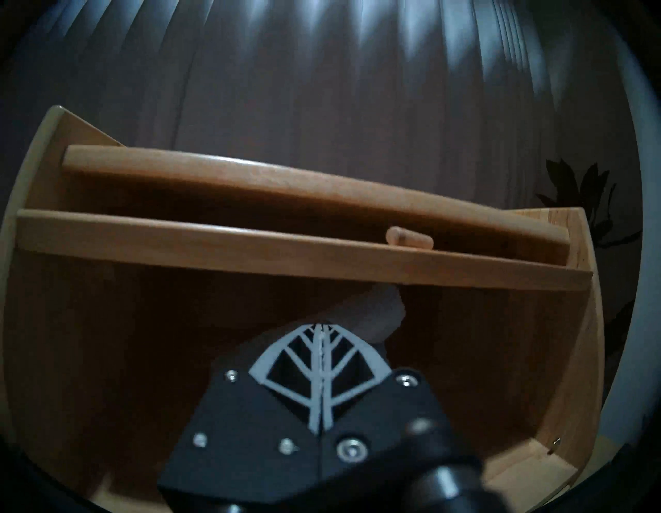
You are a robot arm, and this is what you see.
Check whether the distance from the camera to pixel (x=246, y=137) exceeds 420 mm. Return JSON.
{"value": true}

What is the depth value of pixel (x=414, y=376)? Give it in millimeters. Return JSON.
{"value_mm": 76}

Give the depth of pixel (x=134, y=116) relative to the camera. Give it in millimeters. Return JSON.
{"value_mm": 797}

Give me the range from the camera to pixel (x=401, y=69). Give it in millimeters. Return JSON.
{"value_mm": 1021}

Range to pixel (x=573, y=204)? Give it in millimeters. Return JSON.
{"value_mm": 875}

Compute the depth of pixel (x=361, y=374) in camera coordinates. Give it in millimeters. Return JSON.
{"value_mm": 89}

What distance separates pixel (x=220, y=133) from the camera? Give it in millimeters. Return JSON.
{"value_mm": 901}

